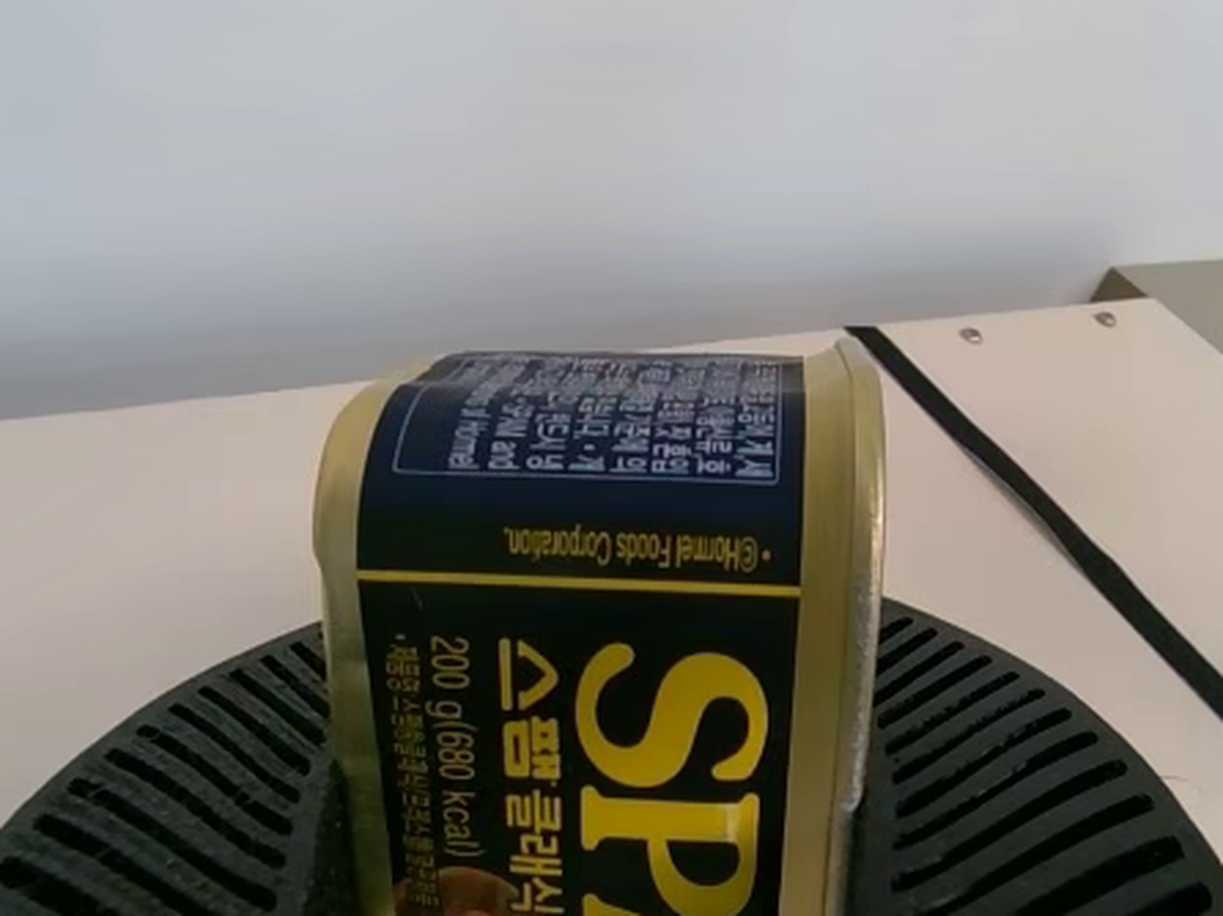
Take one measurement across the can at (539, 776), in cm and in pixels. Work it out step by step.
Physical size ~ 4.7 cm
Edges: (346, 776), (862, 776)
Size in the image = 862 - 346 = 516 px
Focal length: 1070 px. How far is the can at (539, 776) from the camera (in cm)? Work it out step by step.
Depth = focal length * physical size / size in the image = 1070 * 4.7 / 516 = 9.7 cm
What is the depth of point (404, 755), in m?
0.096
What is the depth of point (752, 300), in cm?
58.8
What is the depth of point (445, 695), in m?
0.094
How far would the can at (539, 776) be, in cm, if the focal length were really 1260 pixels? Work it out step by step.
Depth = focal length * physical size / size in the image = 1260 * 4.7 / 516 = 11.5 cm
